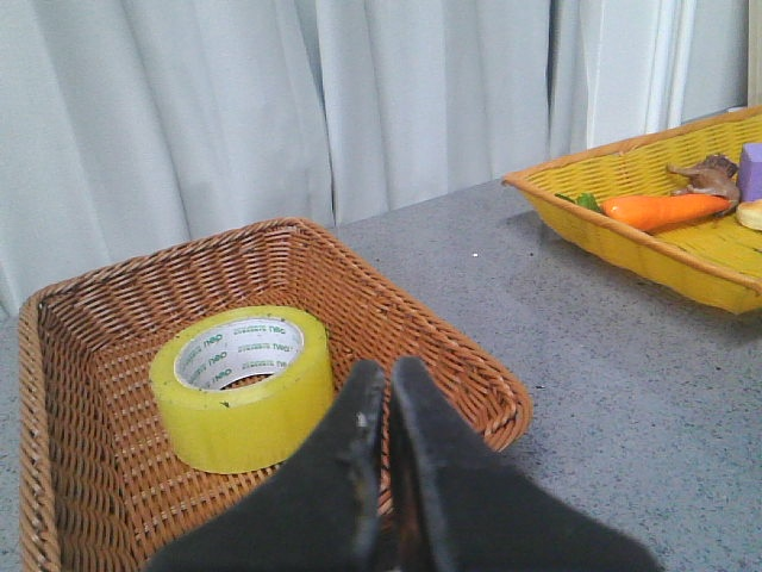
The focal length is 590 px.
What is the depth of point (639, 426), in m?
0.373
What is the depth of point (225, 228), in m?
0.640
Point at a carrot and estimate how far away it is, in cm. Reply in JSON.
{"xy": [647, 213], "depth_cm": 56.0}
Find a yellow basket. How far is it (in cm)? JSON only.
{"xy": [710, 244], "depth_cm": 56.1}
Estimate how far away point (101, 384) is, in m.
0.440
